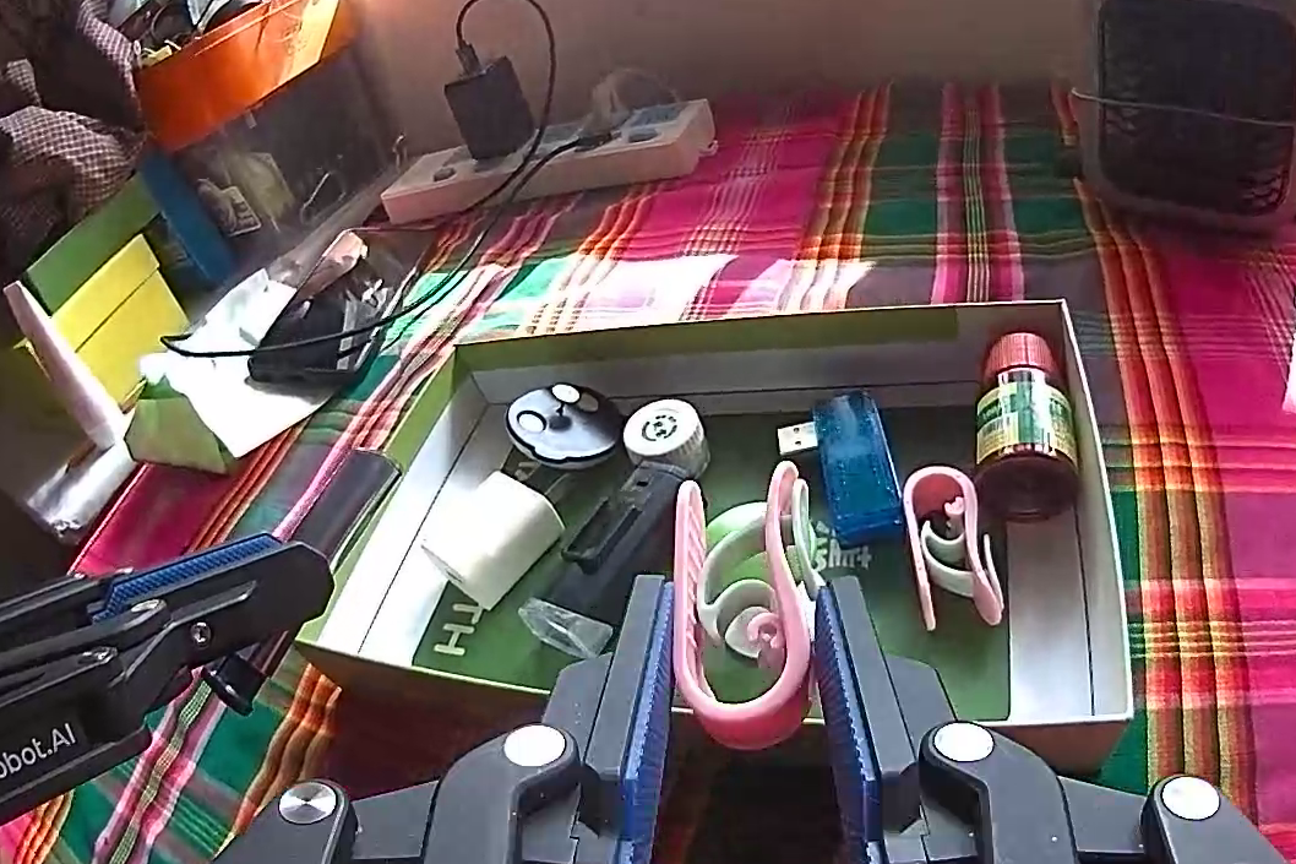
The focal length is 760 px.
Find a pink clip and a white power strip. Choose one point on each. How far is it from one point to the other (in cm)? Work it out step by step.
Pink clip: at (942, 505), depth ≈ 22.1 cm
White power strip: at (657, 145), depth ≈ 45.5 cm
Difference across the image ≈ 22.7 cm
Depth difference = 45.5 - 22.1 = 23.4 cm
Straight-line distance = sqrt(difference across the image^2 + depth difference^2) = sqrt(22.7^2 + 23.4^2) = 32.6 cm
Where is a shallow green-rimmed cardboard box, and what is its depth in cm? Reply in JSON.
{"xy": [1045, 675], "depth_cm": 18.3}
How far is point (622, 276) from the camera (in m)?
0.38
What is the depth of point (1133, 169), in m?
0.31
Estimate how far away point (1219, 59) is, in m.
0.25
